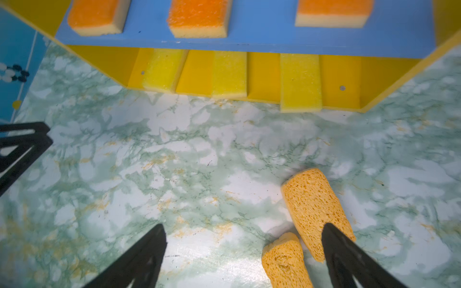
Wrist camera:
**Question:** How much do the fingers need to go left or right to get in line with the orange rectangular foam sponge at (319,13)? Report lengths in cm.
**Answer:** right: 8.4 cm

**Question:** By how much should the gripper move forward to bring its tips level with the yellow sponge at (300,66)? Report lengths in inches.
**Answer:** 10.5 in

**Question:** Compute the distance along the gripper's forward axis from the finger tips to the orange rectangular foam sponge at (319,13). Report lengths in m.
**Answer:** 0.147 m

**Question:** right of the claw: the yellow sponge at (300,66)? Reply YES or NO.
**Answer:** YES

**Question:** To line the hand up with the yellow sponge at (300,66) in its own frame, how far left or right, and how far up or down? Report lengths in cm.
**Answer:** right: 11.2 cm, up: 6.9 cm

